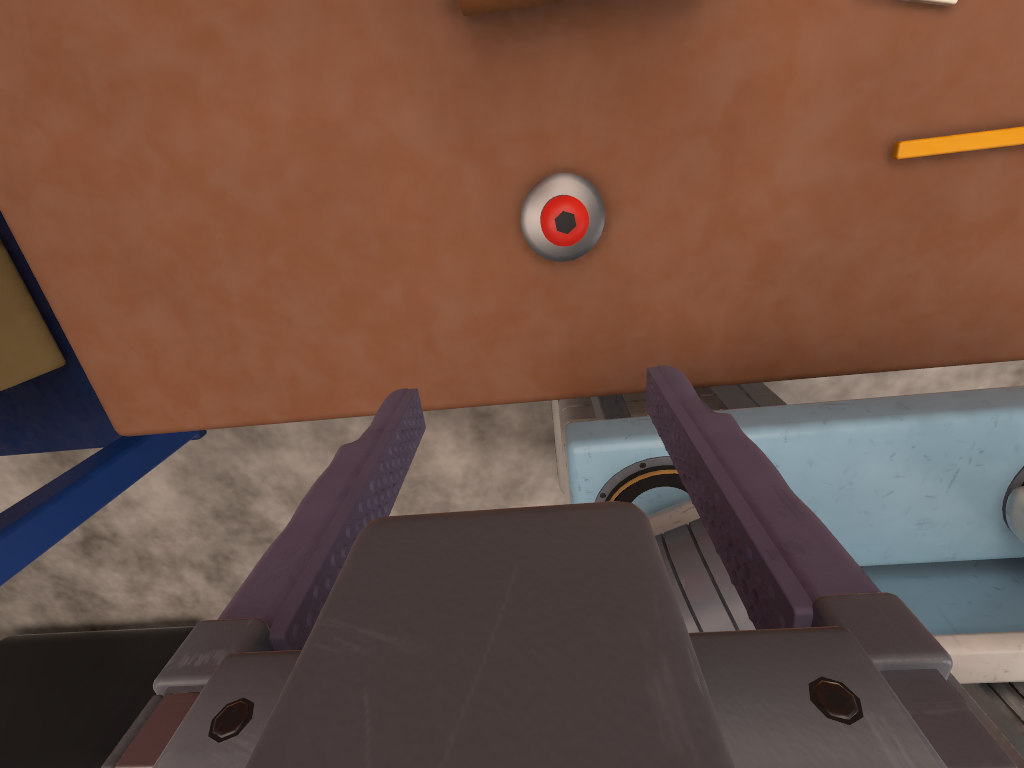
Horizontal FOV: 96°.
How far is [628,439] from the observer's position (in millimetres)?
416

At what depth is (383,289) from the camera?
1.776 ft

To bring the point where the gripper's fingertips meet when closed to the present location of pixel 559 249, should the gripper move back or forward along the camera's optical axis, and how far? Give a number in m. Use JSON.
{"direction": "forward", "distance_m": 0.336}

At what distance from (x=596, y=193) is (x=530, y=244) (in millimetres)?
85

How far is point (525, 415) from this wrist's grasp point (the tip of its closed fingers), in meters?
1.430

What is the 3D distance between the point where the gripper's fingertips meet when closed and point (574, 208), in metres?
0.336

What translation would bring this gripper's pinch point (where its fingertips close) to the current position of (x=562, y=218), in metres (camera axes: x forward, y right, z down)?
(0.279, 0.041, -0.165)

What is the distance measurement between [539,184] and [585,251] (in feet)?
0.278

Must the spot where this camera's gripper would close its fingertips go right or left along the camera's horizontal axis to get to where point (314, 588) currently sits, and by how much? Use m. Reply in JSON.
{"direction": "left", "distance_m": 0.044}

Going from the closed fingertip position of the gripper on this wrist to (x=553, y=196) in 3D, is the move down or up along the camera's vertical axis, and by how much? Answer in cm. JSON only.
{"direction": "up", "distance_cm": 20.0}

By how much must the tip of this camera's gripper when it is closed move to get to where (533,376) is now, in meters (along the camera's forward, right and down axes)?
(0.410, 0.020, -0.015)

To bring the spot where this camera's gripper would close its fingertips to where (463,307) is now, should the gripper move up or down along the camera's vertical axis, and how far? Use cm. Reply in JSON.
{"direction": "up", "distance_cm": 9.5}

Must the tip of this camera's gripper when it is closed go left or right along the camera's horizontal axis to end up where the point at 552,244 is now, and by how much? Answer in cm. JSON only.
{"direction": "right", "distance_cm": 3.7}

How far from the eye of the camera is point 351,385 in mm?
593

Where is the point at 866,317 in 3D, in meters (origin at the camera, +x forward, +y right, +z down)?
(0.533, 0.407, -0.076)

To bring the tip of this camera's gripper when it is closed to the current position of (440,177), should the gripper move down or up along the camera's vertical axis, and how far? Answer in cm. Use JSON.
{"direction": "up", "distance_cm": 22.3}

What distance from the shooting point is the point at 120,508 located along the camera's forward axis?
1.829 metres

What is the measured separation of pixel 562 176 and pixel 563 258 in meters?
0.082

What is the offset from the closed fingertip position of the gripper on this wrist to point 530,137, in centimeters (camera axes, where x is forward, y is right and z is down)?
(30.4, 1.2, -25.6)

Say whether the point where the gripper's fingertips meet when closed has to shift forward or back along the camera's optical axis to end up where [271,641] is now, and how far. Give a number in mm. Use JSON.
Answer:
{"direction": "back", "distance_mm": 91}
